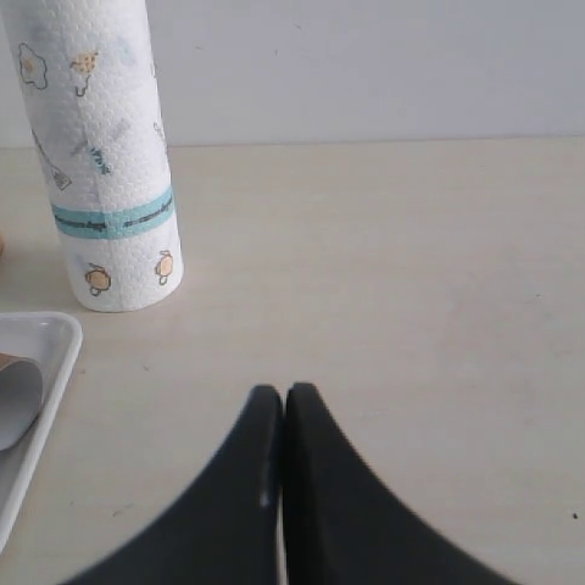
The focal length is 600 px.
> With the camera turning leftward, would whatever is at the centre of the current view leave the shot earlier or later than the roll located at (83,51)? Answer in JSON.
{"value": "earlier"}
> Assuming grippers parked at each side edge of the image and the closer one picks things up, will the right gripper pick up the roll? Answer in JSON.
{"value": "no"}
